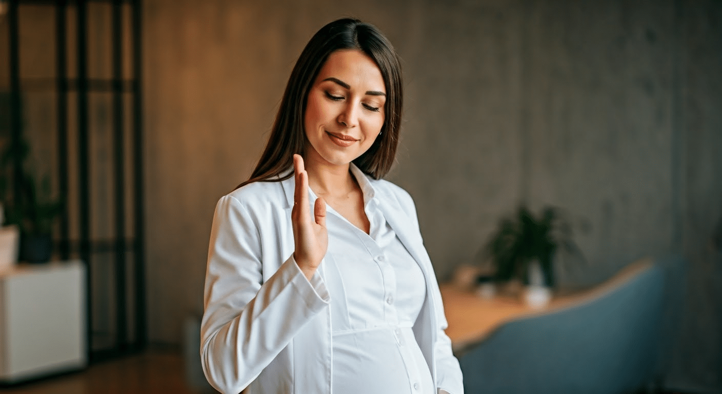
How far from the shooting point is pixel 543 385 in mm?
3098

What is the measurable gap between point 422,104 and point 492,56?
539mm

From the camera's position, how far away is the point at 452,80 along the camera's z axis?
16.3ft

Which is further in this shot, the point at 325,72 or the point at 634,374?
the point at 634,374

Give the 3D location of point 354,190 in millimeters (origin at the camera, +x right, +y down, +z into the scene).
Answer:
(-14, -13, 1537)

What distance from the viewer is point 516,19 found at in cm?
479

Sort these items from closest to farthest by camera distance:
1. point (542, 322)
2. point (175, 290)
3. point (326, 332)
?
point (326, 332)
point (542, 322)
point (175, 290)

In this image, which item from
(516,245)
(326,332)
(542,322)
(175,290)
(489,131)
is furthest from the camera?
(175,290)

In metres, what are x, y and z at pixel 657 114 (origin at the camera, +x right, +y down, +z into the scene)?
(1.73, -0.48, 4.49)

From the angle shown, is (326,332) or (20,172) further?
(20,172)

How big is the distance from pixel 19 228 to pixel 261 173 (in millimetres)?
4225

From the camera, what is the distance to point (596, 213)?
4.63m

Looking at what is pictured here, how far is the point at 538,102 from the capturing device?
4.77 m

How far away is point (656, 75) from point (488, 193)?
1218mm

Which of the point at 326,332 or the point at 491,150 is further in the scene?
the point at 491,150

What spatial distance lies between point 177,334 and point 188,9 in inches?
98.4

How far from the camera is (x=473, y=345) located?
3.26 meters

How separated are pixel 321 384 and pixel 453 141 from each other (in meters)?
3.83

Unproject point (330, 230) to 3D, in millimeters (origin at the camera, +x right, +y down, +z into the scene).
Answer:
(-56, 60, 1404)

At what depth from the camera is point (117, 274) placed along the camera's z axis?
5.72 m

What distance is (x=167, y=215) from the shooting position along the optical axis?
19.8 feet

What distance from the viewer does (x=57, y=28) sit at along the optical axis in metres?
5.46

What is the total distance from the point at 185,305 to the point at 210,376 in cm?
493
